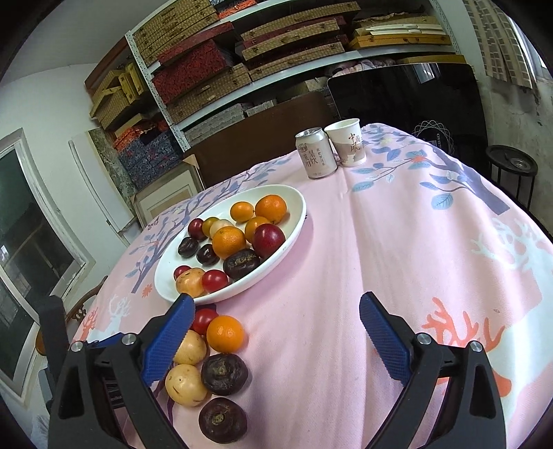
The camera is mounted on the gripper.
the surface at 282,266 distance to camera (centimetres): 25.1
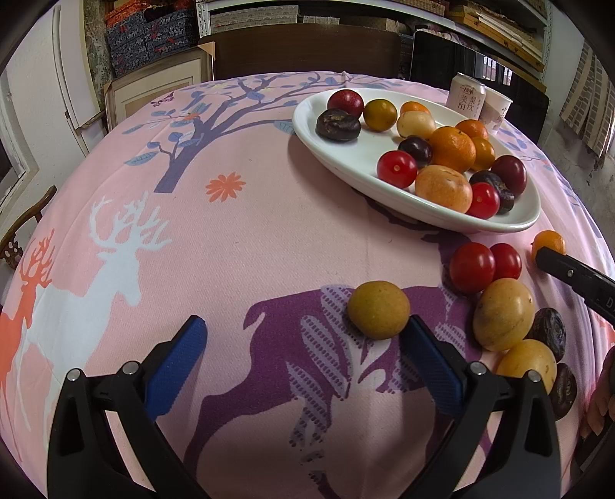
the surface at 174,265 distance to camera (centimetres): 13.2
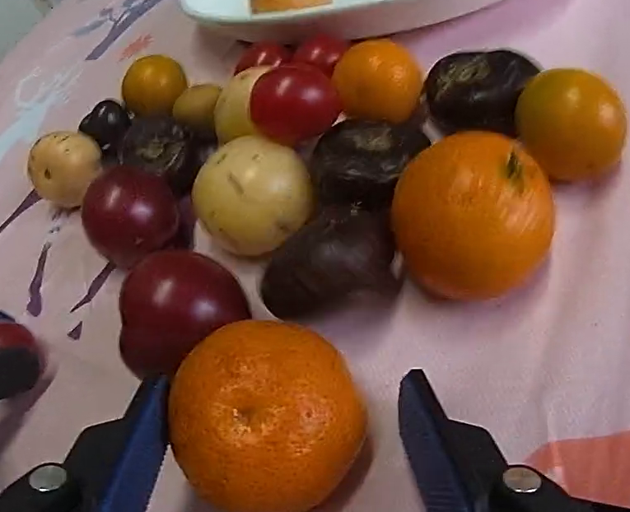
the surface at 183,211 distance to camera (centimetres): 20.7
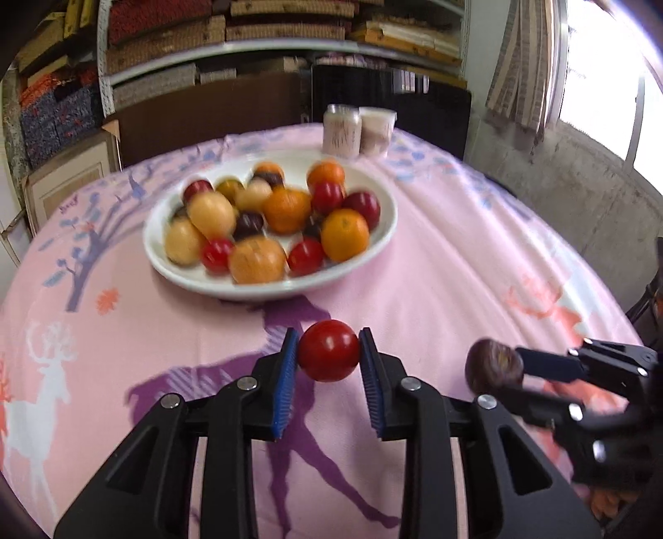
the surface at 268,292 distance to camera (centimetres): 15.5
